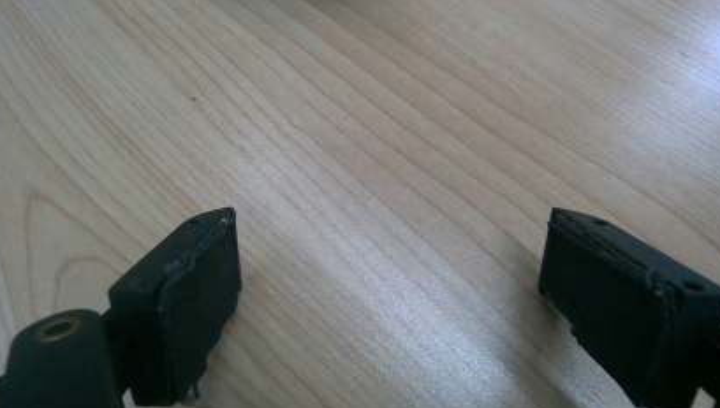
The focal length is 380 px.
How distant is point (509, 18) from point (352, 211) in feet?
0.36

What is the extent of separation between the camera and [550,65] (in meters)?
0.14

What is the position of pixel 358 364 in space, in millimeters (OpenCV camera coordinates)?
(0, 39, 93)

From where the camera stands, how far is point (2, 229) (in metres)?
0.11

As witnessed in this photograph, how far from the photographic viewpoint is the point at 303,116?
13.1 centimetres

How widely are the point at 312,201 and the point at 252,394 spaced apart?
0.05 metres

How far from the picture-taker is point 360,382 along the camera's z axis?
0.299ft

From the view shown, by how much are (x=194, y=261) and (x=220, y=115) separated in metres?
0.08

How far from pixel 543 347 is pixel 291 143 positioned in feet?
0.31

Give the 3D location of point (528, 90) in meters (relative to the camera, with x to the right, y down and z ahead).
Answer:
(0.060, -0.041, 0.137)

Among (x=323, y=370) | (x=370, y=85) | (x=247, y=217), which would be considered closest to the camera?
(x=323, y=370)

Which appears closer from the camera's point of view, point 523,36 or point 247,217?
point 247,217

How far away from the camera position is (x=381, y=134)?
127 millimetres

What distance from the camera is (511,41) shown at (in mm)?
150

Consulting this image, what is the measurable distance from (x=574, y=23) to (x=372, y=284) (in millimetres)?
137

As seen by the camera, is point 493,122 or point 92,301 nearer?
point 92,301

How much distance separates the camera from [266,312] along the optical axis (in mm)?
99

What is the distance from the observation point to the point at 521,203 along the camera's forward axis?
0.12m

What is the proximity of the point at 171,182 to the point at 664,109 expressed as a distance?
6.58 inches

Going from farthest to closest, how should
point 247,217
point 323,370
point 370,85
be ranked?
point 370,85, point 247,217, point 323,370

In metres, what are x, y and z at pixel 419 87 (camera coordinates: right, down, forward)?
(0.021, -0.042, 0.138)

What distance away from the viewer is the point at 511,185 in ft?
0.39

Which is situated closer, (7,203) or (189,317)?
(189,317)
